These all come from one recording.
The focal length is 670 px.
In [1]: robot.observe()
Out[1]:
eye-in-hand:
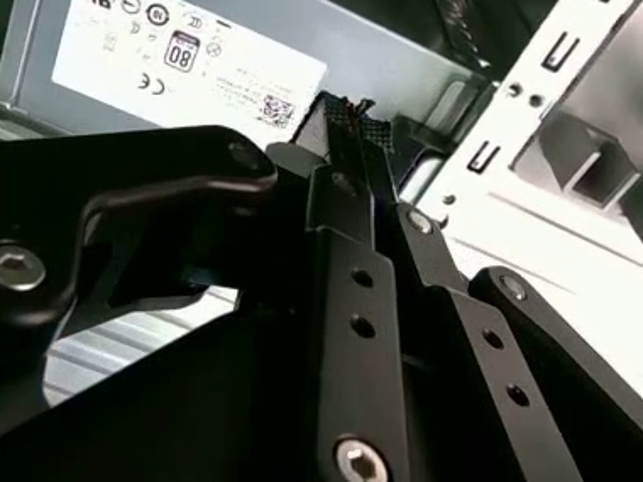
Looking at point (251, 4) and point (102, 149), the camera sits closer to point (102, 149).
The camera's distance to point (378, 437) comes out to 0.069 m.
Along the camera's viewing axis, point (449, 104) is 0.206 m out.
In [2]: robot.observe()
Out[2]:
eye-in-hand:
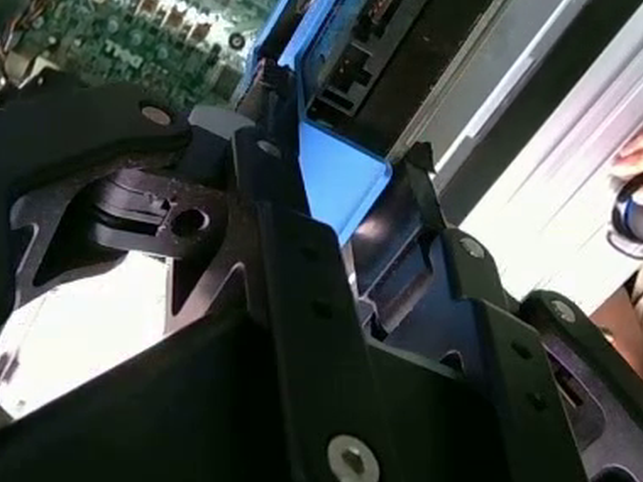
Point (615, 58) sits 0.474 m from the camera.
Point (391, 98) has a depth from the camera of 0.142 m.
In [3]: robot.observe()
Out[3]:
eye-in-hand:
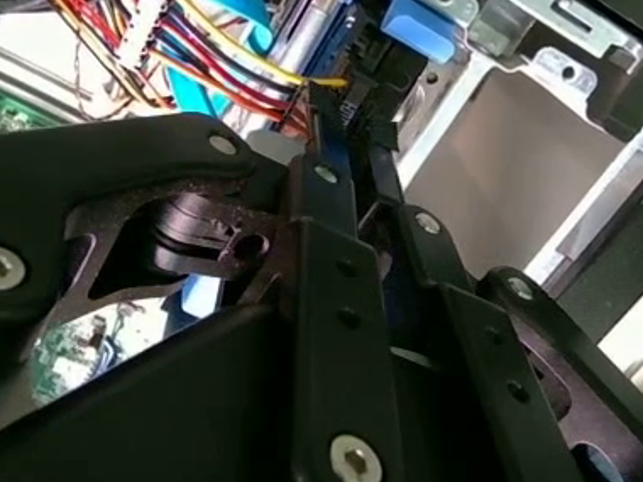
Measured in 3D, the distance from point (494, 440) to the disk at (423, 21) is 0.102 m.
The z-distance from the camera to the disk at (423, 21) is 0.150 m.
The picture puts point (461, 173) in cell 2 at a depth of 0.319 m.
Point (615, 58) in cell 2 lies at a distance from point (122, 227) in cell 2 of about 0.460 m.
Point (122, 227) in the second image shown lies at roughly 0.104 m from the camera.
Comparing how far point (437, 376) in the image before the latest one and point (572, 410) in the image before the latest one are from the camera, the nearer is point (437, 376) in the image before the latest one.
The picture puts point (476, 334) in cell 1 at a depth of 0.094 m.
